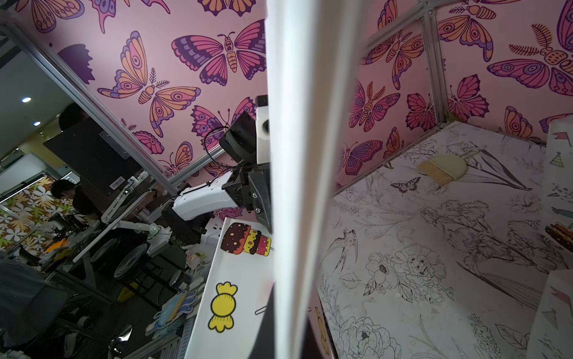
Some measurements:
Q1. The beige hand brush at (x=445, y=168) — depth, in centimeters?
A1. Close to 65.6 cm.

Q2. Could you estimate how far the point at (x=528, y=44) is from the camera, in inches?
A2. Its depth is about 19.4 in.

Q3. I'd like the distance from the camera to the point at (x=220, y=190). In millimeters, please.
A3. It's 395 mm away.

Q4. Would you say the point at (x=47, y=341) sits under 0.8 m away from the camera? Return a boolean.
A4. false

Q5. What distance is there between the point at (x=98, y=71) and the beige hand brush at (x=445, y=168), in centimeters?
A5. Roughly 107.4 cm in a straight line.

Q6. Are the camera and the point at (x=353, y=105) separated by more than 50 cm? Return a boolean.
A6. true

